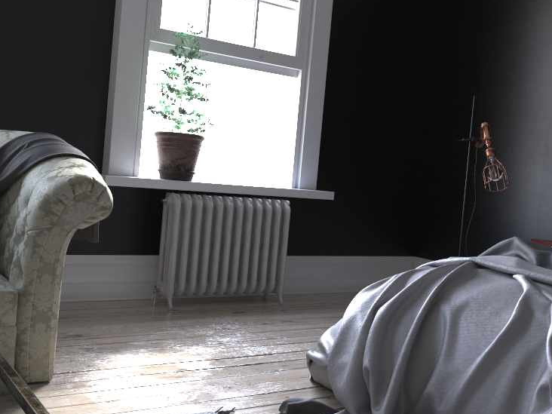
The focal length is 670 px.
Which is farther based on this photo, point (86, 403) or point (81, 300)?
point (81, 300)

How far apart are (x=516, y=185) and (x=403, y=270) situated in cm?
140

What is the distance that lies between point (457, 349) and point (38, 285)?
1.79 m

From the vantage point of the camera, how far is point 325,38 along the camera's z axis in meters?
5.61

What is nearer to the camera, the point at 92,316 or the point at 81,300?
the point at 92,316

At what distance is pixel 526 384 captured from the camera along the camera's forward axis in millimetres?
2386

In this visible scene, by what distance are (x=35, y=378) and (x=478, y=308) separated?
1931 millimetres

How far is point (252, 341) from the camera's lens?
4.08 meters

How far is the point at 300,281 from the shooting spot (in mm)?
5823

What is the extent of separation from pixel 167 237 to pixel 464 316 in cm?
262

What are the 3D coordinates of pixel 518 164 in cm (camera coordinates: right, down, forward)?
(205, -36, 569)

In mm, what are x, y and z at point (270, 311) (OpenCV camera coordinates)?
(-43, 776, 5010)

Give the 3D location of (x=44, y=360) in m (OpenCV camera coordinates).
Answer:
(-1.03, 0.69, 2.99)

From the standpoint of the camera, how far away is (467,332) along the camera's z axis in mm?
2631

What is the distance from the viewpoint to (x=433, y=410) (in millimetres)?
2596

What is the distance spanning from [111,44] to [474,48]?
331 cm

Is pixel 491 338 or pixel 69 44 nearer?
pixel 491 338

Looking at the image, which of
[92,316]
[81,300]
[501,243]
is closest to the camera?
[501,243]

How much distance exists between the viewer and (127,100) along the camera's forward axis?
15.4ft

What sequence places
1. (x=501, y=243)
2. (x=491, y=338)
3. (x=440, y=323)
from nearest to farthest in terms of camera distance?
(x=491, y=338) < (x=440, y=323) < (x=501, y=243)

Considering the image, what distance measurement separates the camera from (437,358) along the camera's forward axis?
268cm

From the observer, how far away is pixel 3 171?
3.39 metres

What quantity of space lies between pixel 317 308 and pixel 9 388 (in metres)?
4.06
